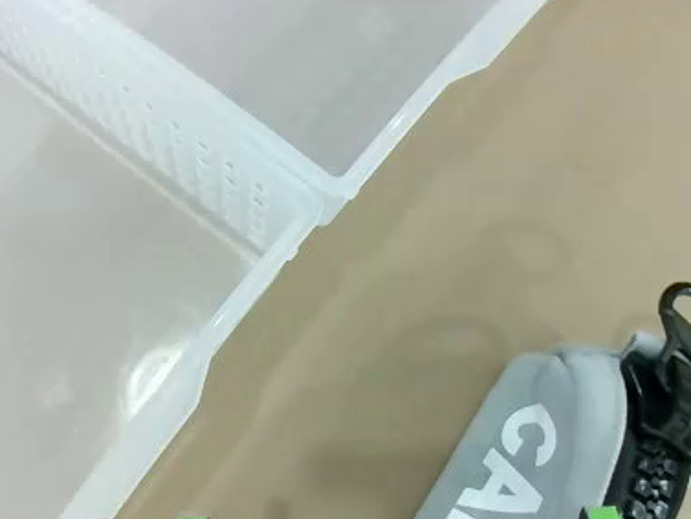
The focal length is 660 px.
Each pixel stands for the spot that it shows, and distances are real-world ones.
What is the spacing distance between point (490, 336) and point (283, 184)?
11.5 cm

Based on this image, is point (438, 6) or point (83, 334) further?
point (438, 6)

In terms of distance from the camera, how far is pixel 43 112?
276 mm

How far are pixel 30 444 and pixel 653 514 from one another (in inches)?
8.99

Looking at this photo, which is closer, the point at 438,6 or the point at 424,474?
the point at 424,474

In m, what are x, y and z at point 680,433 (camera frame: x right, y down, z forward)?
(0.104, 0.052, 0.184)

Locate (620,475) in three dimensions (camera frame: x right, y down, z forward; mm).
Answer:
(80, 62, 175)

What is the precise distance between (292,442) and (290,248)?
0.093m

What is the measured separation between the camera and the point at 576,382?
0.201m

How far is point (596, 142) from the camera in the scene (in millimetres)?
299

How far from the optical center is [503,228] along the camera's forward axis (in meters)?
0.283

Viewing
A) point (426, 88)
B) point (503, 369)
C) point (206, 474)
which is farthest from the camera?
point (503, 369)

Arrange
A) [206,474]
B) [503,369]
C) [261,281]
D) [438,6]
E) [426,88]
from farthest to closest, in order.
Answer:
[438,6], [503,369], [206,474], [426,88], [261,281]

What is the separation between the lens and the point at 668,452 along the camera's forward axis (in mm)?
180

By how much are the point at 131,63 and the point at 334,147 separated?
98mm

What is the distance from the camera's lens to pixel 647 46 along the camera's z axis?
1.045ft

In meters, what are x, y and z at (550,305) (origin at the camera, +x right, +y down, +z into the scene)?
(0.088, 0.019, 0.276)

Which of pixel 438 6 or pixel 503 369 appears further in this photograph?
pixel 438 6

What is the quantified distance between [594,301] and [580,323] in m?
0.013

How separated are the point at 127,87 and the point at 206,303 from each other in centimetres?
8.9

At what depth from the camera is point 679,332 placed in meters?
0.208

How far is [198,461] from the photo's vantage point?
24.7 centimetres

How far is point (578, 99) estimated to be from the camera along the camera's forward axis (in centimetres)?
30.4
